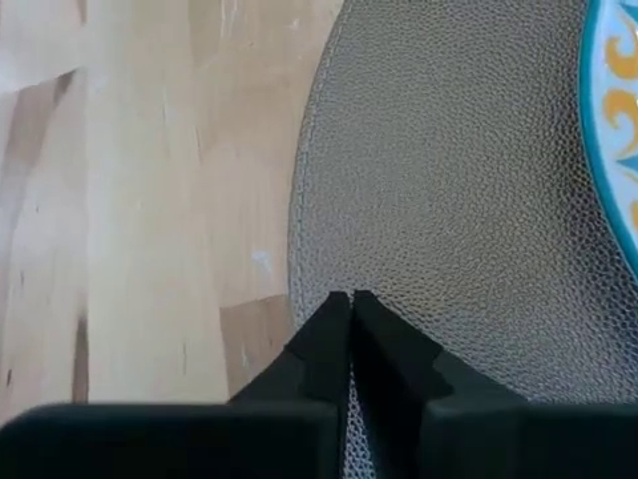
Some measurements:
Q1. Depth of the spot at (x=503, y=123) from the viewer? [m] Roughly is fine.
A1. 0.11 m

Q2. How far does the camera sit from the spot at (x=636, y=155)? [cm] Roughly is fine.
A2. 9 cm

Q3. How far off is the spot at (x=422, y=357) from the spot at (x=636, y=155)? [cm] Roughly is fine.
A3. 7 cm

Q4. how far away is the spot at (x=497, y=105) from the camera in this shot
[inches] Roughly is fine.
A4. 4 in

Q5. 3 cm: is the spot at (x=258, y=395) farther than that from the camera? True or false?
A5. true

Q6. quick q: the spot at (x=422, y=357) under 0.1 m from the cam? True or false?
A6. true

